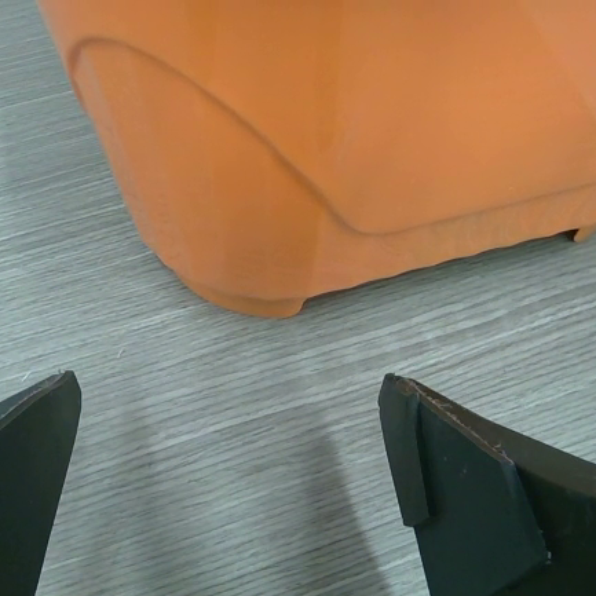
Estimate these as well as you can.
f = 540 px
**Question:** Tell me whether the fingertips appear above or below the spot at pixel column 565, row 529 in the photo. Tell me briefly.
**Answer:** The fingertips appear above the spot at pixel column 565, row 529 in the photo.

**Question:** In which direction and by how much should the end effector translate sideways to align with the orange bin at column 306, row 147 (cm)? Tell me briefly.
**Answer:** Close to 2 cm to the right.

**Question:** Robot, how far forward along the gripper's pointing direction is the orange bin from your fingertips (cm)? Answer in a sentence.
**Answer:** The orange bin is 3 cm ahead.

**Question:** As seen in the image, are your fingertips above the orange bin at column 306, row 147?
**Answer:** No.

